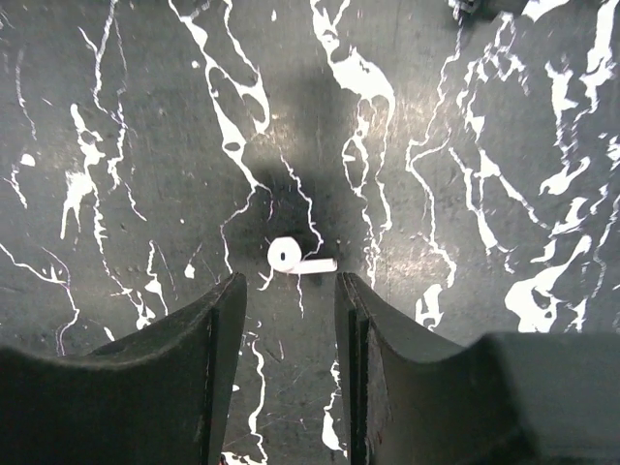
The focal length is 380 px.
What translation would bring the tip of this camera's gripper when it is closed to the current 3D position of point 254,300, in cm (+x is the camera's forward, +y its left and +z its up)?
(4.5, 2.1, -1.6)

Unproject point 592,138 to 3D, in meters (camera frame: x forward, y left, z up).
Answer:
(0.168, -0.126, 0.044)

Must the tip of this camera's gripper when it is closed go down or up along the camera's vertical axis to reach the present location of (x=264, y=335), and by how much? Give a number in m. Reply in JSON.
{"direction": "down", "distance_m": 0.036}

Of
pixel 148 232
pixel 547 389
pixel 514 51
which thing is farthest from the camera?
pixel 148 232

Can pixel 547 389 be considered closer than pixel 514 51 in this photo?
Yes

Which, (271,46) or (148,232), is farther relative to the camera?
(148,232)

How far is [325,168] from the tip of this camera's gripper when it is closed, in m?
0.06

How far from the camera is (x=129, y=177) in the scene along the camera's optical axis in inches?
7.01

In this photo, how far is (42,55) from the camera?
0.16 m

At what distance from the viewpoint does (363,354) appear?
0.301 ft

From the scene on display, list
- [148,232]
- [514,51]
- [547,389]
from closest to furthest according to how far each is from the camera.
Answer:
[547,389] → [514,51] → [148,232]

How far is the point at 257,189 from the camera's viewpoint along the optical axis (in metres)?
0.18

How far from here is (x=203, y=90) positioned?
0.17 meters

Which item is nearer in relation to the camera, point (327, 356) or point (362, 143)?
point (362, 143)

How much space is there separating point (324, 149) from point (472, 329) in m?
0.12

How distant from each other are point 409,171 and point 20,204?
0.19 metres

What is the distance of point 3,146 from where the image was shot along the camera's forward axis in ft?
0.57

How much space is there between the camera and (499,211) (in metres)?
0.18

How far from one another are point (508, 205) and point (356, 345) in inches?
4.69

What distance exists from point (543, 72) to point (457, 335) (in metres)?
0.13

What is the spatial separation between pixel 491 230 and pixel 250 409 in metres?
0.16

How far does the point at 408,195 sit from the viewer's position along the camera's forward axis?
6.99 inches

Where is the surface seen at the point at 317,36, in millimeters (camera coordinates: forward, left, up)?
(159, -3, 84)

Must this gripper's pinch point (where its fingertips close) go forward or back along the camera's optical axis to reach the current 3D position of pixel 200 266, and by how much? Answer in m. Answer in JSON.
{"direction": "forward", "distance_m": 0.041}

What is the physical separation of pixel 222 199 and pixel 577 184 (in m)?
0.17

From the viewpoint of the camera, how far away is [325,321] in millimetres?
197

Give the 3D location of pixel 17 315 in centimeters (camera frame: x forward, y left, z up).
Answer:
(20.0, 15.6, -4.2)
